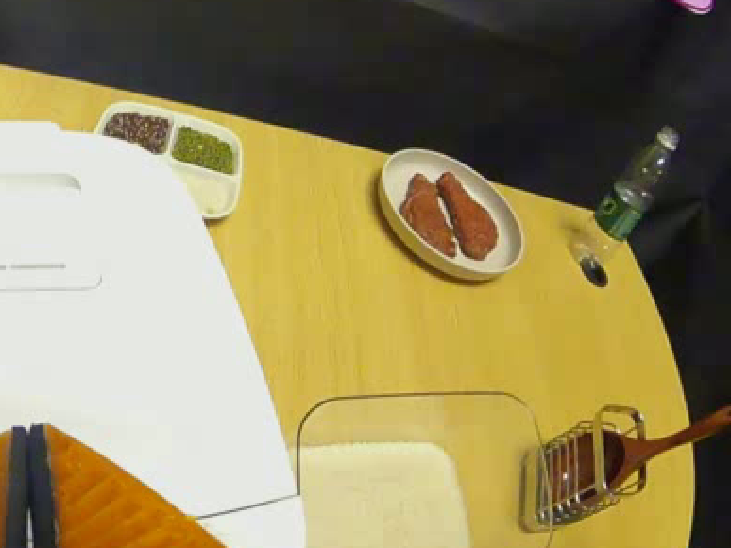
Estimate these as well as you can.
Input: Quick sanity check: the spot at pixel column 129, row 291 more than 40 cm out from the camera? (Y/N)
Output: N
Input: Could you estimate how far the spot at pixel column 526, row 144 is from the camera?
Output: 88.2 cm
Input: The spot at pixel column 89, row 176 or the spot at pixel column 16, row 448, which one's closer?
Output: the spot at pixel column 16, row 448
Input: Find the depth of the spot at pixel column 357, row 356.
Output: 50.5 cm
